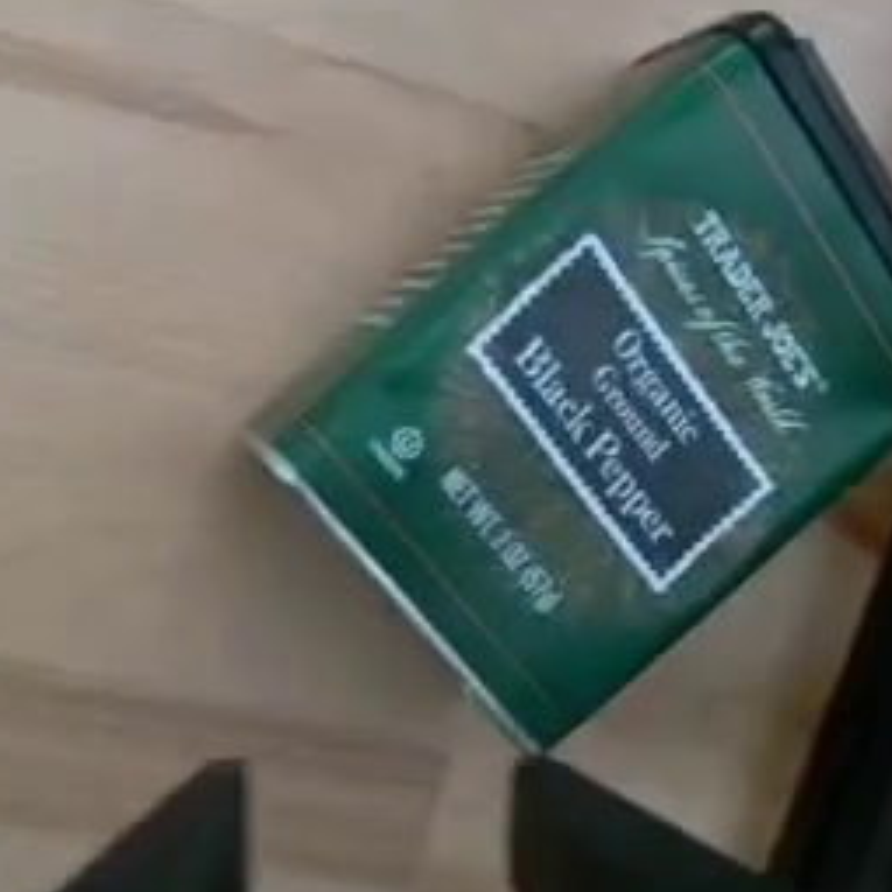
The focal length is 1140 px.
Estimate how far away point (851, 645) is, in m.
0.195
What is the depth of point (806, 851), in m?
0.195
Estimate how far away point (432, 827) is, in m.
0.208
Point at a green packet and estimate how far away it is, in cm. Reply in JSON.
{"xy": [627, 383], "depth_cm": 14.7}
